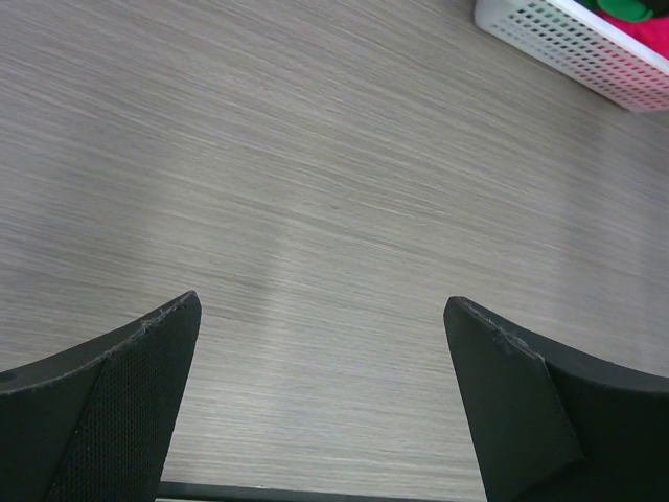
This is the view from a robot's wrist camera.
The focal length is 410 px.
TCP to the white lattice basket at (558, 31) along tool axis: 34.6 centimeters.
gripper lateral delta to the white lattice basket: 23.0 centimeters right.
